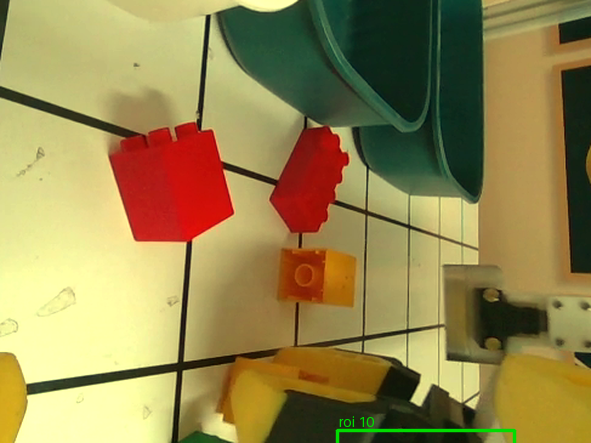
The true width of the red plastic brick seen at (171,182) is 0.04m.
